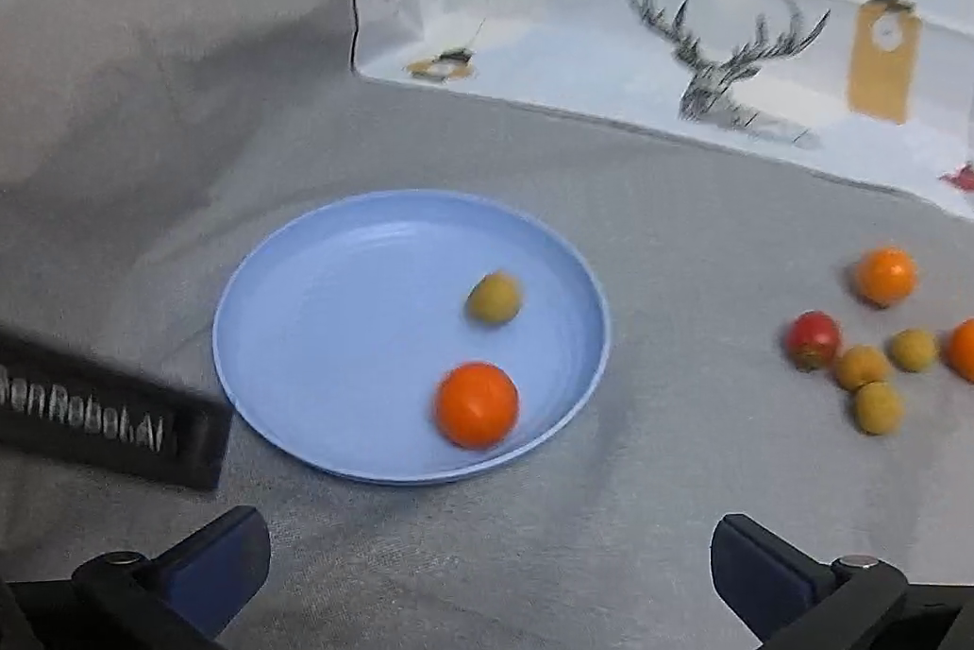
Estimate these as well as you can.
The true width of the light blue plate at x=344, y=322 is 19.2 centimeters.
The light blue plate at x=344, y=322 is at a depth of 36.0 centimeters.
The image puts the orange fruit at x=883, y=276 at a depth of 37.9 centimeters.
